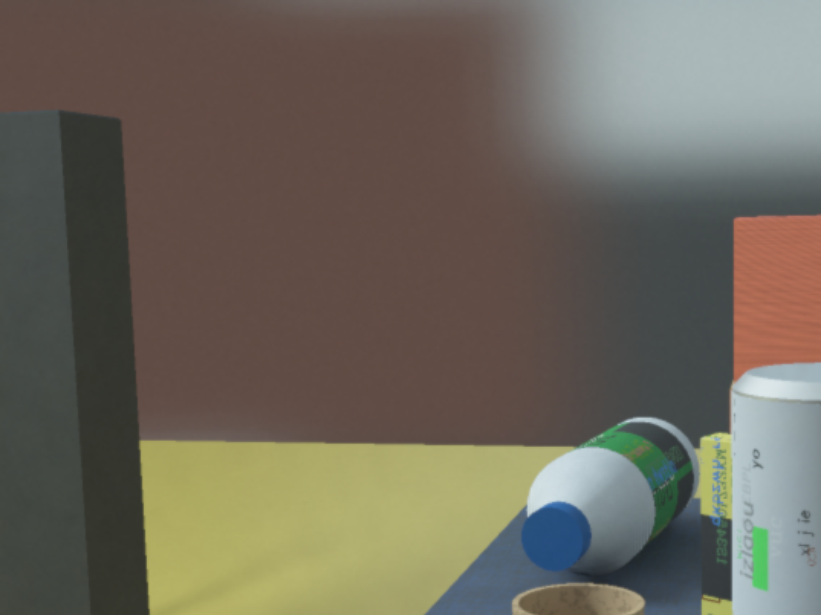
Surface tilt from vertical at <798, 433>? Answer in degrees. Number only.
0

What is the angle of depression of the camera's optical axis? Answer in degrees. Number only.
4

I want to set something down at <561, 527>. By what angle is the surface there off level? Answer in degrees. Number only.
90

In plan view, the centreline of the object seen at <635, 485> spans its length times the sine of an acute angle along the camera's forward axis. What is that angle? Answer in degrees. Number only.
65

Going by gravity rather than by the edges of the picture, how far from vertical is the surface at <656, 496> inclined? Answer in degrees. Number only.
11

